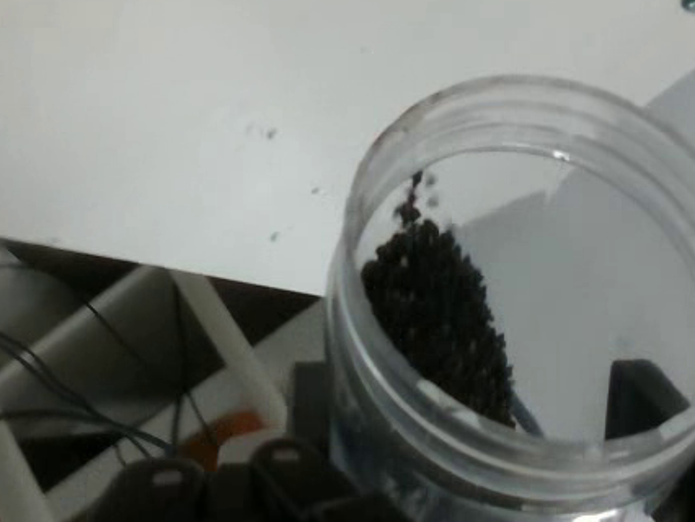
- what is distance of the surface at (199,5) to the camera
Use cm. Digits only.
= 37
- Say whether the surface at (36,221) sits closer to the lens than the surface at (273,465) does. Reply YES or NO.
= NO
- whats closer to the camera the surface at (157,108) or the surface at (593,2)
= surface at (157,108)
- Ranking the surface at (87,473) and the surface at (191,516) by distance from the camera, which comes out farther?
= surface at (87,473)
